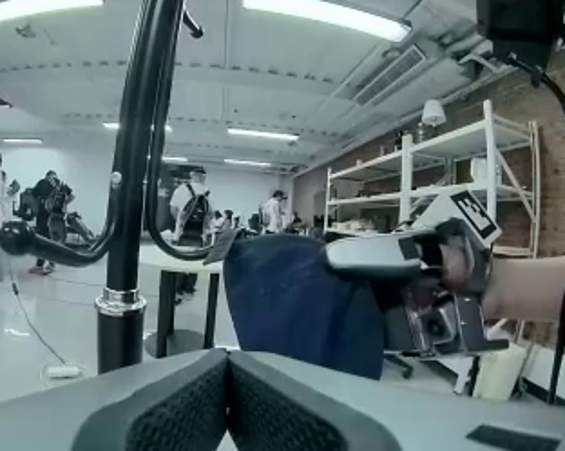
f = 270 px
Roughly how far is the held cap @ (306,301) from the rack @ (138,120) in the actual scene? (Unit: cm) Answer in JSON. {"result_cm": 22.1}
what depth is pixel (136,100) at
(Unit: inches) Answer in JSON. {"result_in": 8.7}
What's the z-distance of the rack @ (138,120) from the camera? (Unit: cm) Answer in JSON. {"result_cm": 22.5}
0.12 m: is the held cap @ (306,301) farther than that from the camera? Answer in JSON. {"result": true}
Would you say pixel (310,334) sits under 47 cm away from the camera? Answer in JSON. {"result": true}
